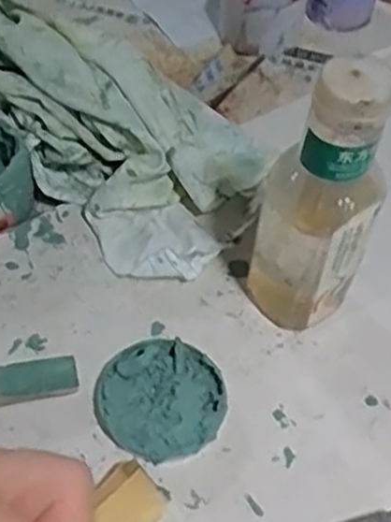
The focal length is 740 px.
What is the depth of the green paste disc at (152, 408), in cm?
48.7
